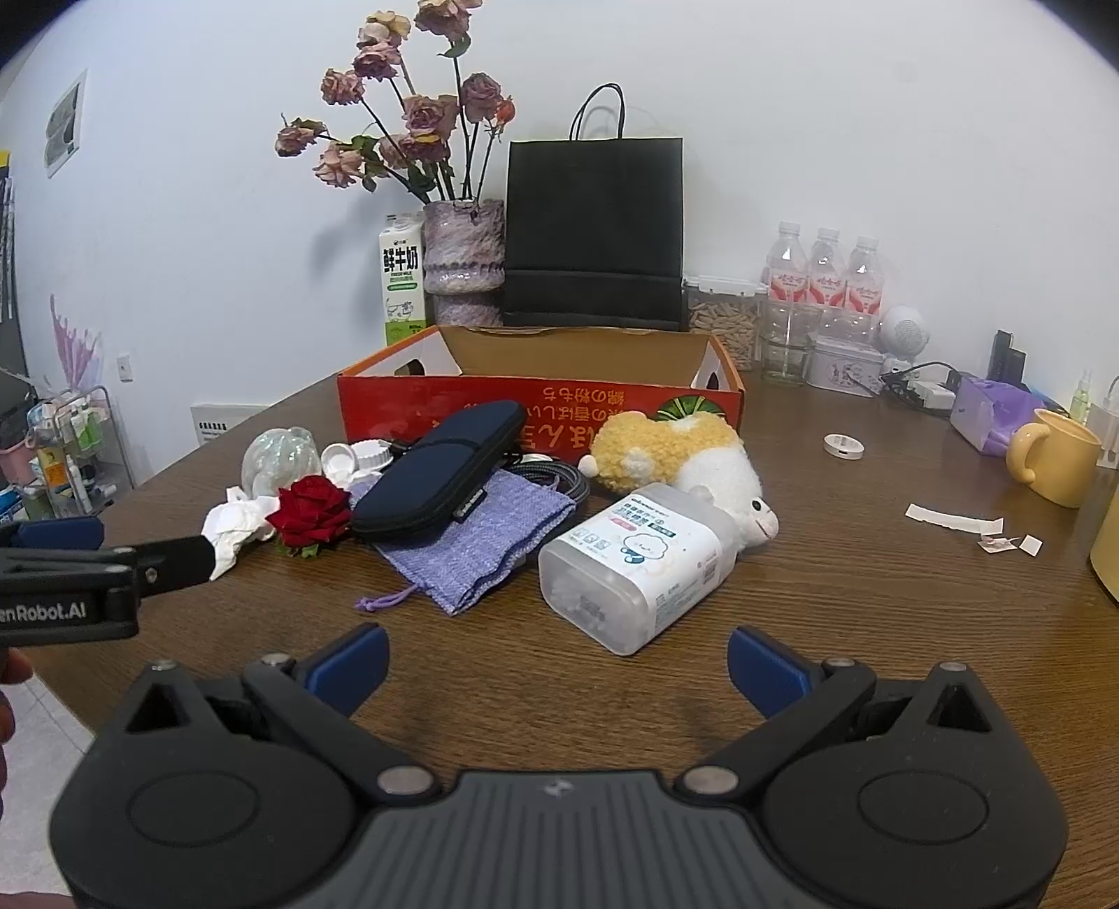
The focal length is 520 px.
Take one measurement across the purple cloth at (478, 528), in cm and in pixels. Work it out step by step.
True size ≈ 9.0 cm
Opposite edges: (413, 583), (535, 483)
Size in the image = sqrt((535 - 413)^2 + (583 - 483)^2) = 158 px
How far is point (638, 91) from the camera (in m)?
0.602
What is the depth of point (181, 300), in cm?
101.1
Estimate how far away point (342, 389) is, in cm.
40.4
